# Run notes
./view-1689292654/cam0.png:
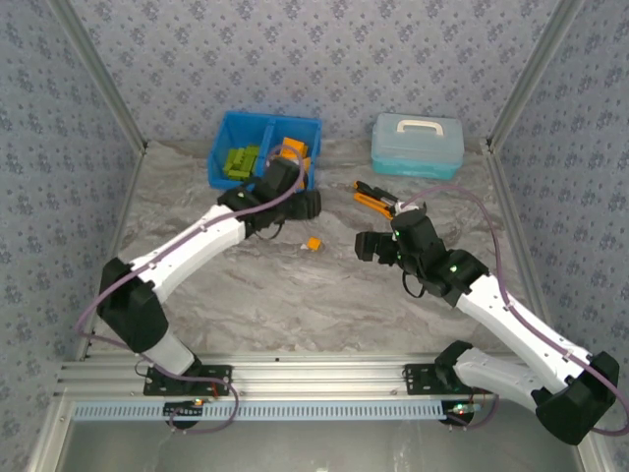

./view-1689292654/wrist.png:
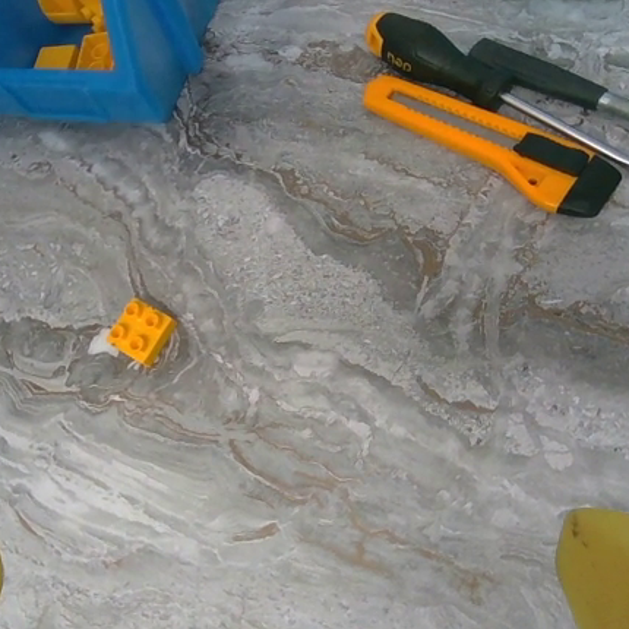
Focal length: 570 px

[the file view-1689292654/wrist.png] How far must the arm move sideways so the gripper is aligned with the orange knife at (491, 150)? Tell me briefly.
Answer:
For the orange knife at (491, 150): 120 mm to the right.
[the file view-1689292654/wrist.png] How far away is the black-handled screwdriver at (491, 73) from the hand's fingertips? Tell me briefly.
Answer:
Distance is 313 mm.
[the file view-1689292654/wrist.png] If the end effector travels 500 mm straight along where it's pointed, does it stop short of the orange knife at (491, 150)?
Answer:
no
